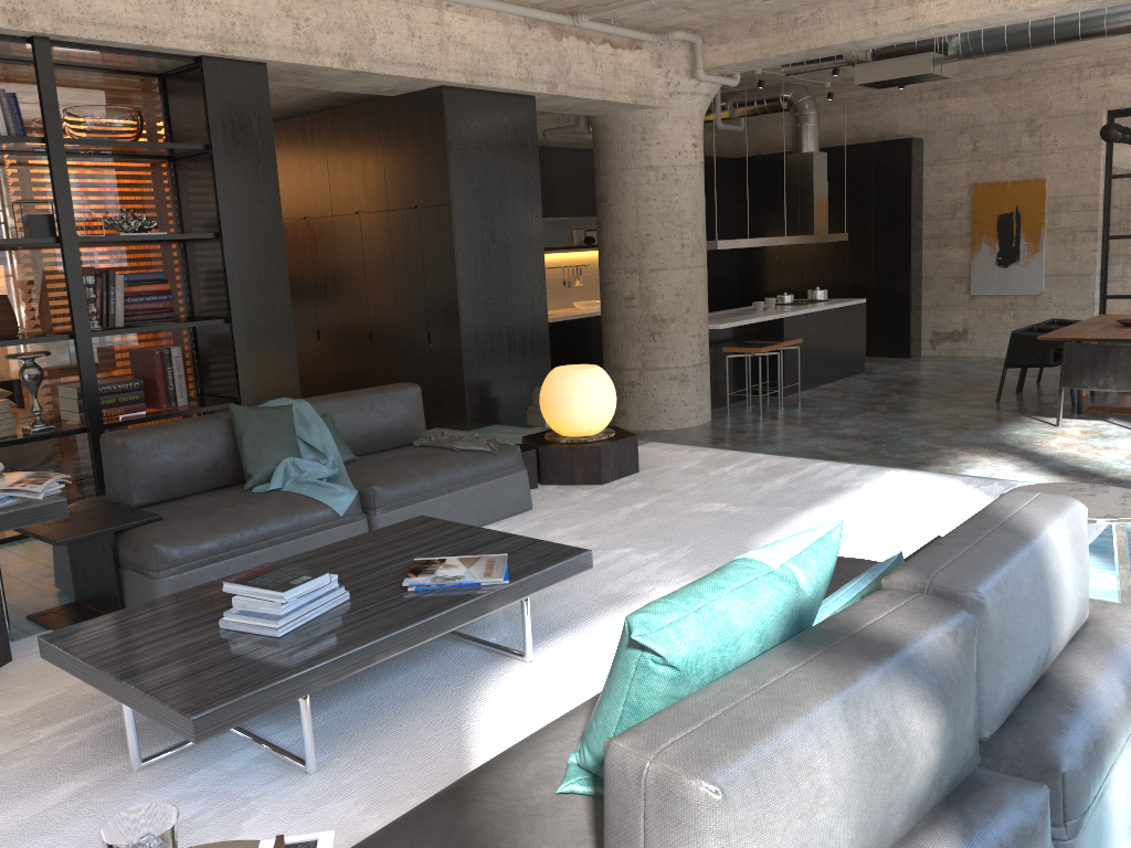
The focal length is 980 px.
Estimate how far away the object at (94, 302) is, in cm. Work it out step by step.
Edge pixels: (93, 274), (94, 330)
True span ≈ 31.4 cm
Span in the image = √((94 − 93)² + (330 − 274)²) = 56 px
Distance from the camera = focal length × true span ÷ span in the image = 980 × 31.4 ÷ 56 = 549.5 cm
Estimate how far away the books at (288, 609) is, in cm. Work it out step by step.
Edge pixels: (225, 582), (348, 600)
True span ≈ 37.6 cm
Span in the image = √((348 − 225)² + (600 − 582)²) = 124 px
Distance from the camera = focal length × true span ÷ span in the image = 980 × 37.6 ÷ 124 = 297.2 cm
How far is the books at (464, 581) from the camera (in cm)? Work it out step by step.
Edge pixels: (408, 591), (507, 568)
True span ≈ 33.3 cm
Span in the image = √((507 − 408)² + (591 − 568)²) = 102 px
Distance from the camera = focal length × true span ÷ span in the image = 980 × 33.3 ÷ 102 = 319.9 cm
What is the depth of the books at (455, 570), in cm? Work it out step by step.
Edge pixels: (406, 574), (507, 570)
True span ≈ 33.2 cm
Span in the image = √((507 − 406)² + (574 − 570)²) = 101 px
Distance from the camera = focal length × true span ÷ span in the image = 980 × 33.2 ÷ 101 = 322.1 cm
